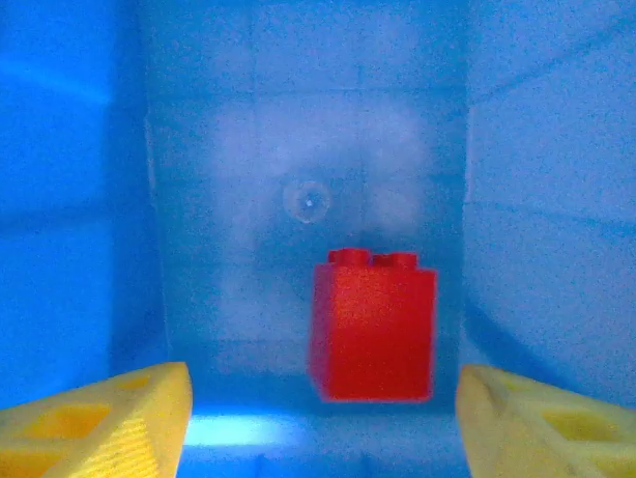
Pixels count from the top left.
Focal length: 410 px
The distance from the camera to the red brick near (x=373, y=326) comes out to 13 centimeters.
The distance from the camera to pixel (x=407, y=12) comes out to 15 centimeters.
The distance from the camera to pixel (x=255, y=6) comes out to 15 centimeters.
The distance from the camera to pixel (x=258, y=109) comes out to 16 centimeters.
